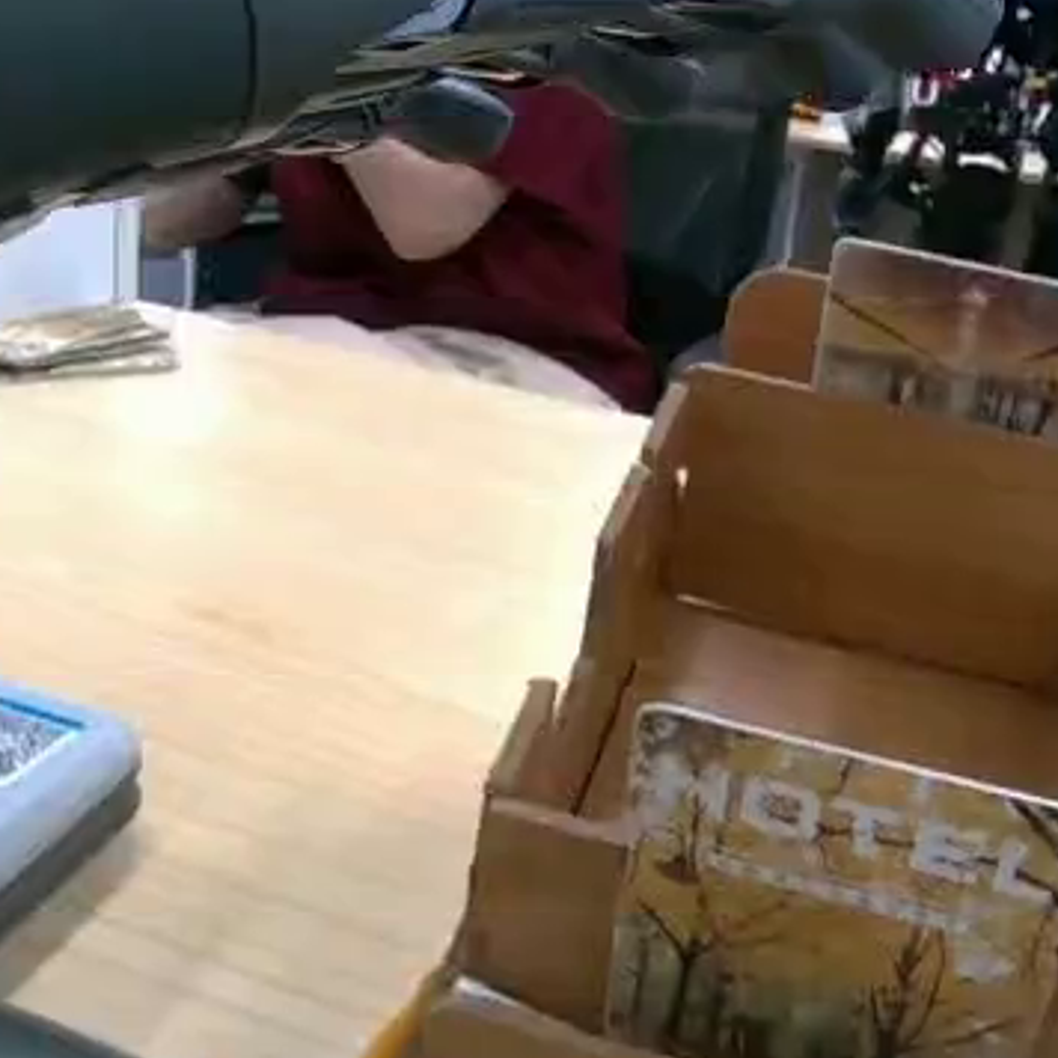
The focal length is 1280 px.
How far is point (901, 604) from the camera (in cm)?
26.6
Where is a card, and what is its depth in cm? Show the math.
Position in the image: (851, 899)
Endpoints: (628, 875), (1052, 980)
Size in the image = √((1052 − 628)² + (980 − 875)²) = 437 px
Physical size ≈ 5.3 cm
Distance from the camera = focal length × physical size ÷ size in the image = 1280 × 5.3 ÷ 437 = 15.5 cm
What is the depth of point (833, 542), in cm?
26.3
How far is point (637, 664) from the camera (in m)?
0.262
